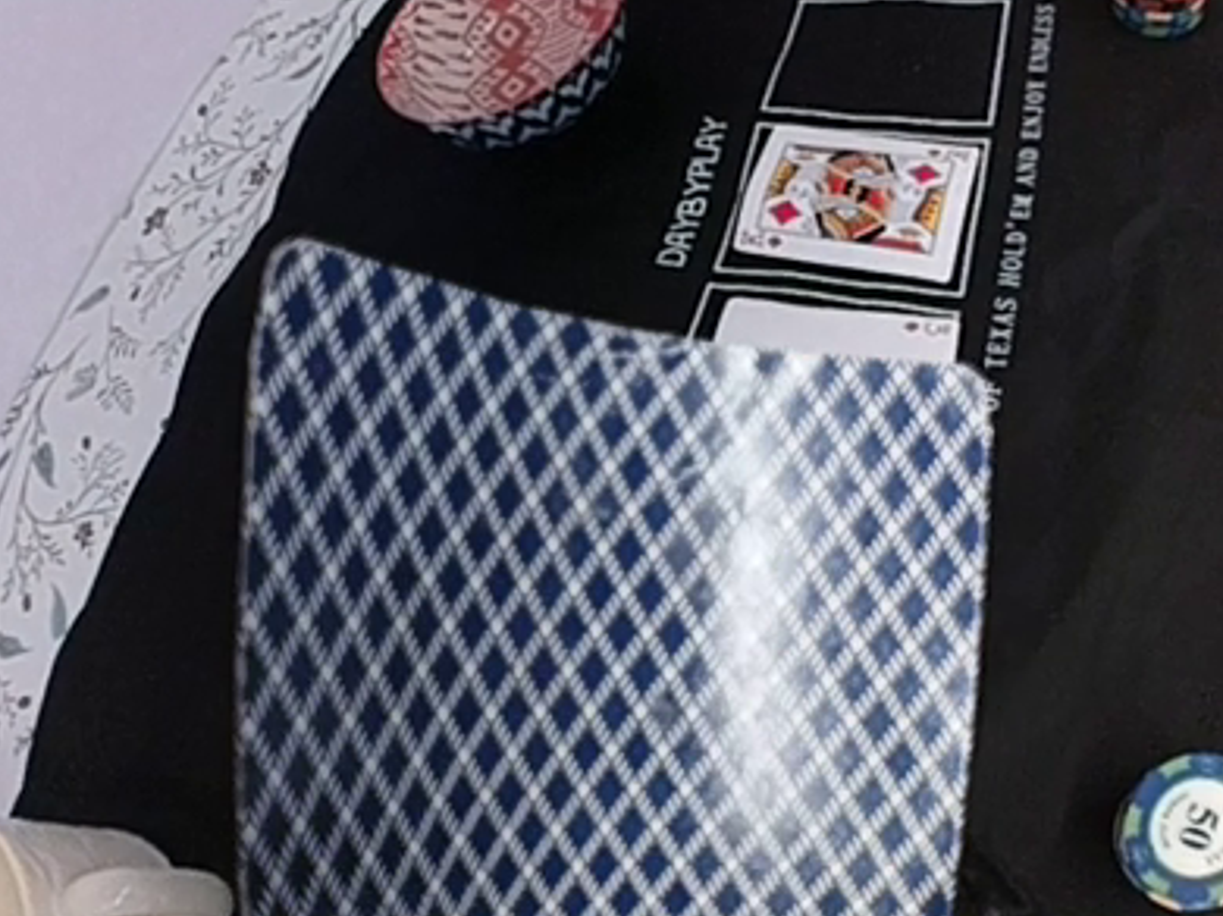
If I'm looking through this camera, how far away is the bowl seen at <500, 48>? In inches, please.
19.4
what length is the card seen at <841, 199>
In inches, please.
3.4
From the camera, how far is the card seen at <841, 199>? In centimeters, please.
39.6
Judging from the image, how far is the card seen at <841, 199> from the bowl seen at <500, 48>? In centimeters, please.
19.4
